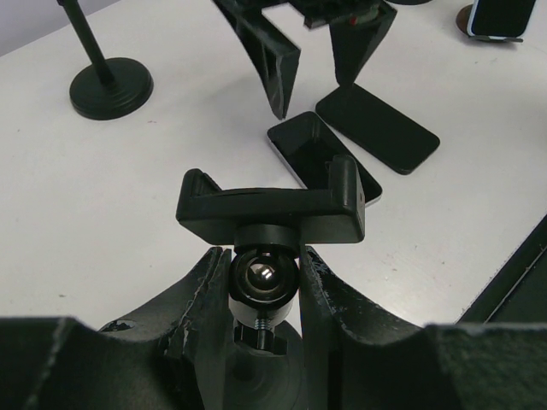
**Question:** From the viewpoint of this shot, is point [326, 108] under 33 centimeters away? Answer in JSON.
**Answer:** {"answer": false}

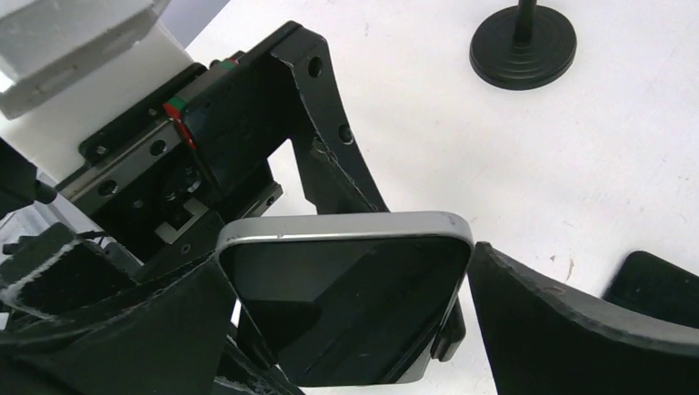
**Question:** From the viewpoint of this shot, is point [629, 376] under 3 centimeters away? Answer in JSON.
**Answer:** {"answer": false}

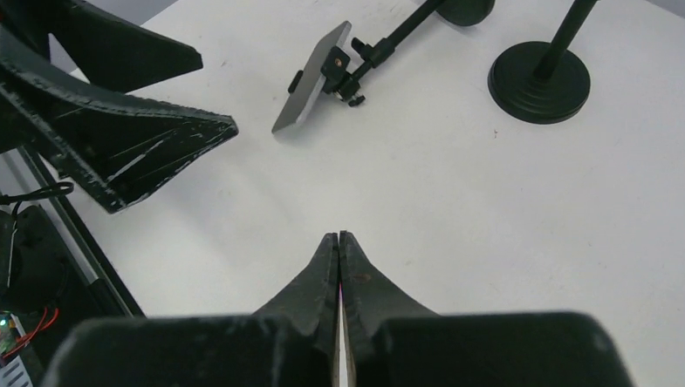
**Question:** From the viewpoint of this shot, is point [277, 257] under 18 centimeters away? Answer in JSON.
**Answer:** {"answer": false}

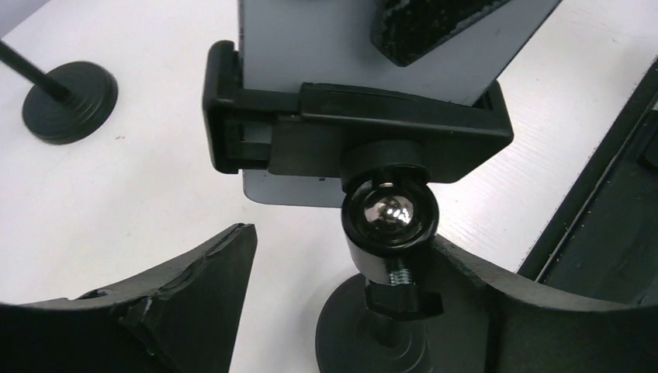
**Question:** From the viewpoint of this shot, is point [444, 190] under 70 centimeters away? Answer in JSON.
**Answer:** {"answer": true}

